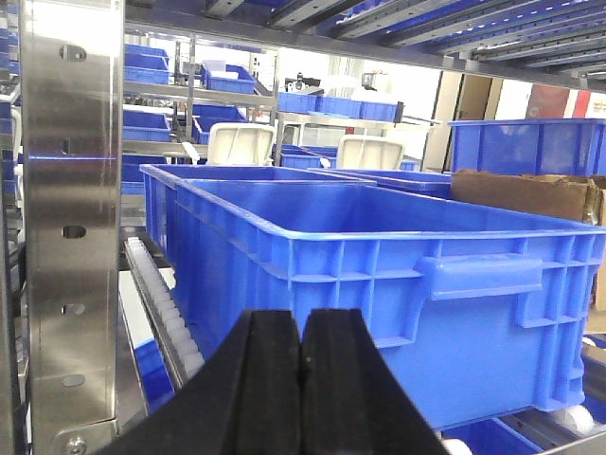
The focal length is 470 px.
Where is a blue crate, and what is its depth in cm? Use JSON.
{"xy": [436, 272], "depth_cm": 34.0}
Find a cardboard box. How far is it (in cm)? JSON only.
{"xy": [562, 196], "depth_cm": 64.7}
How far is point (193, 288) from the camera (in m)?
0.550
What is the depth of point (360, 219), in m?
0.794
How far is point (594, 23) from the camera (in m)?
0.869
